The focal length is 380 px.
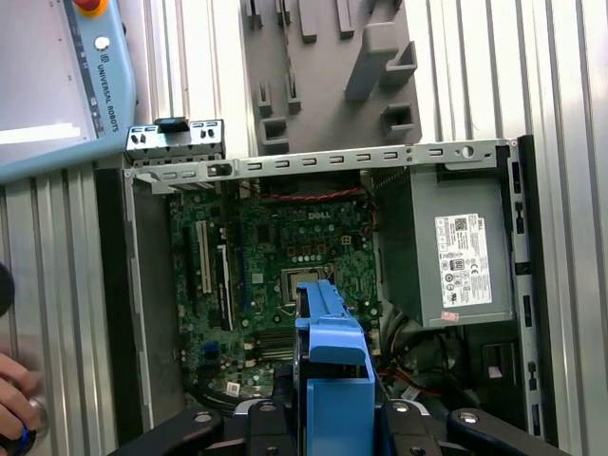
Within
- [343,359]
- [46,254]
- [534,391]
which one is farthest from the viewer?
[46,254]

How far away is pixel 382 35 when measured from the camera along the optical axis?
1.084ft

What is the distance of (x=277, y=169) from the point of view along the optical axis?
30.0cm

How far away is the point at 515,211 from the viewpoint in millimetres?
310

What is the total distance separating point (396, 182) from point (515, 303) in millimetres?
147

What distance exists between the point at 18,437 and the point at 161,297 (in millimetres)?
252

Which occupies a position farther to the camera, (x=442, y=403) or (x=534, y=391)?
(x=442, y=403)

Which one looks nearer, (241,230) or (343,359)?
(343,359)

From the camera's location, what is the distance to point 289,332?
45.2 centimetres

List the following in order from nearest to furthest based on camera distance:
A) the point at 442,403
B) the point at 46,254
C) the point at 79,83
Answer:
the point at 442,403 → the point at 79,83 → the point at 46,254

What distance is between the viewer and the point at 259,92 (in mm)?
450

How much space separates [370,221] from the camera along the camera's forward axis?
458 millimetres

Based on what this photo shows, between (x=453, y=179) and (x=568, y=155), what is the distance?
0.910 feet

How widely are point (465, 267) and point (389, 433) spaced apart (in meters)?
0.247

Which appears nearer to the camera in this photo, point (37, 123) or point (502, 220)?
point (502, 220)

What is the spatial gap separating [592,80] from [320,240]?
0.414 meters

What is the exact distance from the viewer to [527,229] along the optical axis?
0.309m

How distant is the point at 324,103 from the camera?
1.538 ft

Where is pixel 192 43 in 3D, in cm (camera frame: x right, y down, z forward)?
(-14.1, -23.9, 47.1)

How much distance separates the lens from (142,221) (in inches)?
12.87

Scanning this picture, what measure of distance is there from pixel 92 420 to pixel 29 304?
0.166 metres

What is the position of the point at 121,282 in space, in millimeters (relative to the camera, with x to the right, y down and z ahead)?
(-146, 40, 297)

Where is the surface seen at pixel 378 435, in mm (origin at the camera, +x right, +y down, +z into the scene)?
(22, 61, 113)
